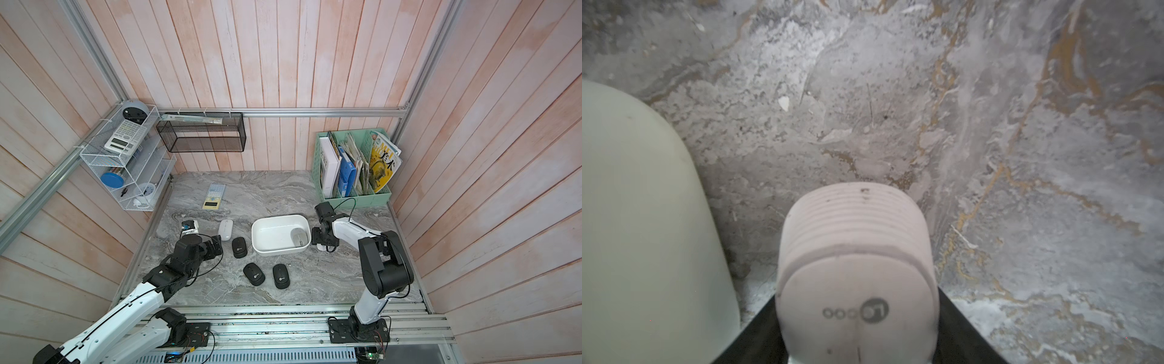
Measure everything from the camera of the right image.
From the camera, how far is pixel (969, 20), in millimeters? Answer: 84 mm
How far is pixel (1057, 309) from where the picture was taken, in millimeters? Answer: 106 mm
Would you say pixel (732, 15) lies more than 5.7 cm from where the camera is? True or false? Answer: true
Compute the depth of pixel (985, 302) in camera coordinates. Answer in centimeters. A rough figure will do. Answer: 11 cm
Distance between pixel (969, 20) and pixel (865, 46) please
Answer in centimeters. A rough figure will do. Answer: 4 cm
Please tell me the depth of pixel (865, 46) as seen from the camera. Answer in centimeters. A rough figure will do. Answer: 9 cm
